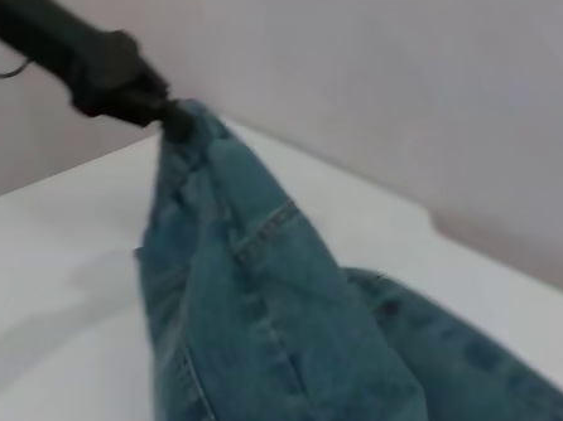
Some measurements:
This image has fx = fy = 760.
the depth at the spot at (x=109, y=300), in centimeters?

~64.8 centimeters

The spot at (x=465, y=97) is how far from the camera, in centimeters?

~58.1 centimeters

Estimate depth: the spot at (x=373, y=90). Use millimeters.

~668 millimeters

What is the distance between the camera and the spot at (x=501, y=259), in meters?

~0.623 meters

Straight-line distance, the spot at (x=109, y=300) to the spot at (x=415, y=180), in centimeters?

~28.5 centimeters

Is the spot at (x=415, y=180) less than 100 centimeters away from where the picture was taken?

yes

